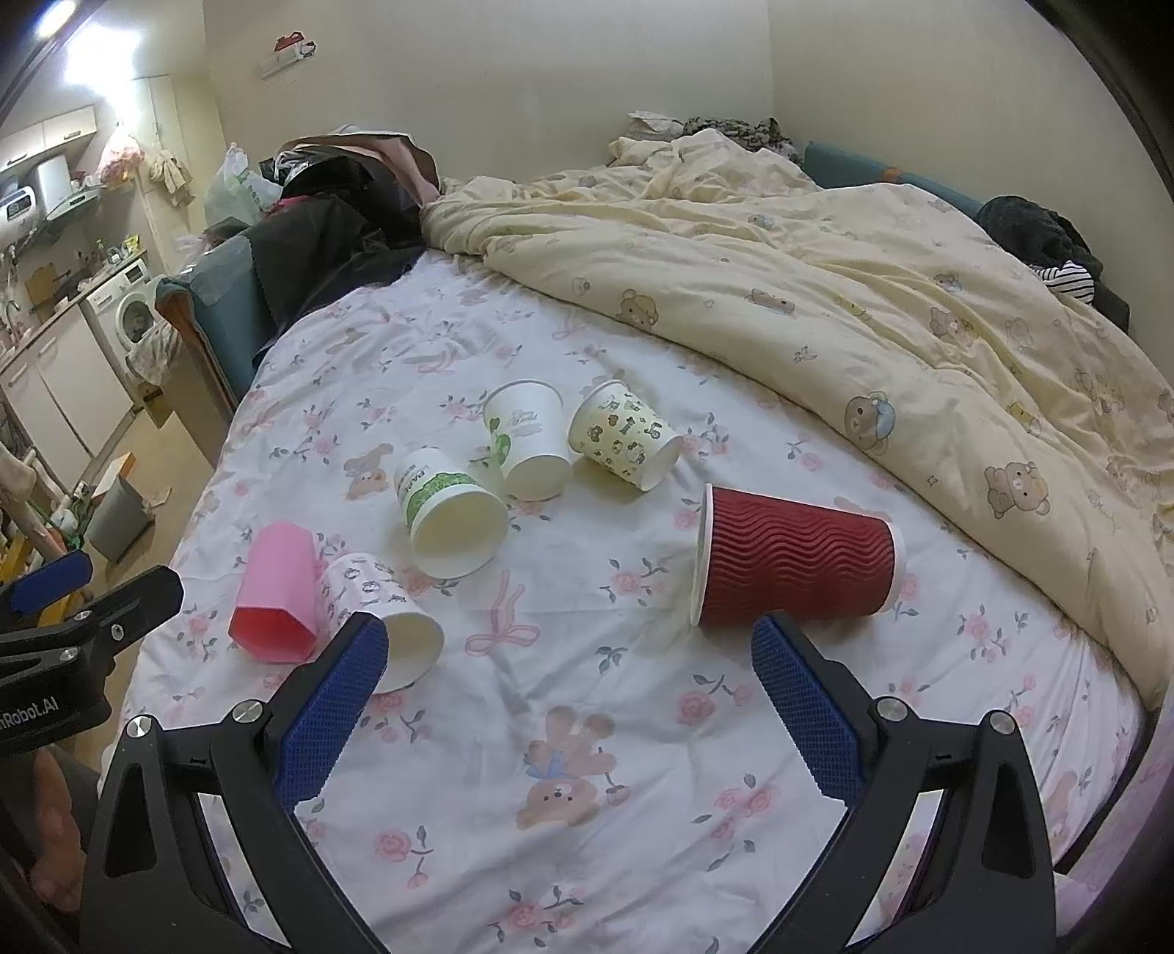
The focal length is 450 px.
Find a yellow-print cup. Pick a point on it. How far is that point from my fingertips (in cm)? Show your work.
Where the fingertips would meet: at (572, 612), depth ≈ 12.9 cm
Yellow-print cup: at (624, 434), depth ≈ 33.4 cm
Ahead = object depth - fingertip depth = 33.4 - 12.9 = 20.5 cm
Right of the fingertips ≈ 4.0 cm
Down from the fingertips ≈ -7.7 cm
Total distance = sqrt(ahead^2 + right^2 + down^2) = sqrt(20.5^2 + 4.0^2 + (-7.7)^2) = 22.3 cm
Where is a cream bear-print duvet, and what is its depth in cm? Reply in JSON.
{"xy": [843, 279], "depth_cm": 47.7}
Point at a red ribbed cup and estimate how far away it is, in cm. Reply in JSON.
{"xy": [795, 557], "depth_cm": 22.0}
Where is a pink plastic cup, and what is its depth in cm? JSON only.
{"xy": [274, 599], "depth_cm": 24.2}
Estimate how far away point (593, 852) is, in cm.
17.6
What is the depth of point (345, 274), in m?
0.804
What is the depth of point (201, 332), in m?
0.430
